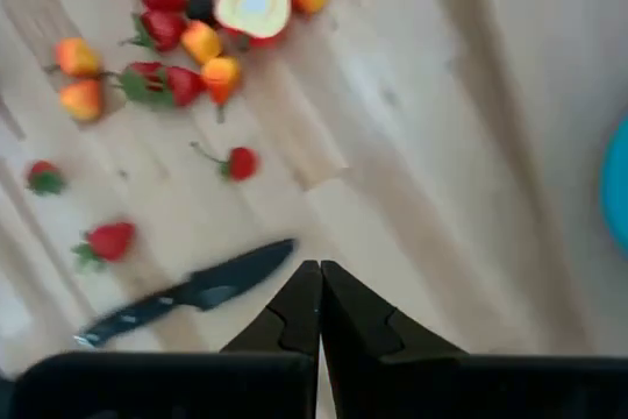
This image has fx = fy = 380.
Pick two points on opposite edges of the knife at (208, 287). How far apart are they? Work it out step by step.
Physical size ~ 20.0 cm
Opposite edges: (74, 338), (284, 260)
Size in pixels = sqrt((284 - 74)**2 + (338 - 260)**2) = 224 px
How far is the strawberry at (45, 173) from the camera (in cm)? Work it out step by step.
Physical size ~ 2.9 cm
Opposite edges: (45, 161), (45, 194)
Size in pixels = 194 - 161 = 33 px
Depth = focal length * physical size / size in pixels = 380 * 2.9 / 33 = 33.4 cm
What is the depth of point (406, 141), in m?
0.306
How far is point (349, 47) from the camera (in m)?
0.305
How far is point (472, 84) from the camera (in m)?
0.300
